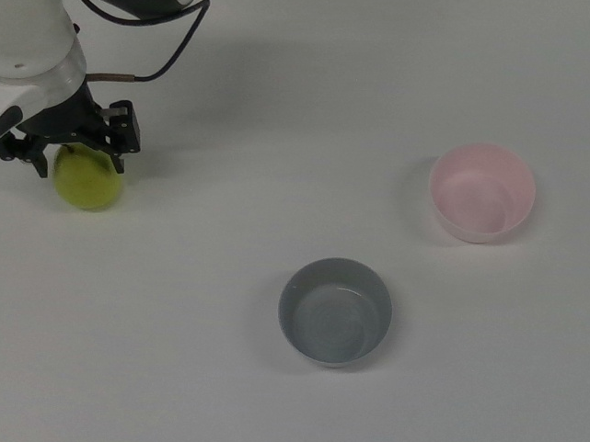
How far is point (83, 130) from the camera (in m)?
0.82
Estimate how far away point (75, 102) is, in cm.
76.2
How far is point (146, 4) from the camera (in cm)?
66.7
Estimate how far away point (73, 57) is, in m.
0.71
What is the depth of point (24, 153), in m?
0.85
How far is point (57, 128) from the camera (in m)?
0.77
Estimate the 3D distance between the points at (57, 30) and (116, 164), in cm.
23.2
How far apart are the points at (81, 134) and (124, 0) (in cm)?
19.3
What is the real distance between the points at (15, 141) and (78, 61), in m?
0.18
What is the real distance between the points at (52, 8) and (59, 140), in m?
0.21
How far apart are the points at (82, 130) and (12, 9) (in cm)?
21.3
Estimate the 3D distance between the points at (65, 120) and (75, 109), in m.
0.01
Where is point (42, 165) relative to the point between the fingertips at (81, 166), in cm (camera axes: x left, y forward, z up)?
3.6, -1.7, -0.1
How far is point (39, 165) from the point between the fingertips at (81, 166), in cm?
4.6
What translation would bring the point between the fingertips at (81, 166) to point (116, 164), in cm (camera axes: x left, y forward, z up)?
-4.4, -1.6, 0.1
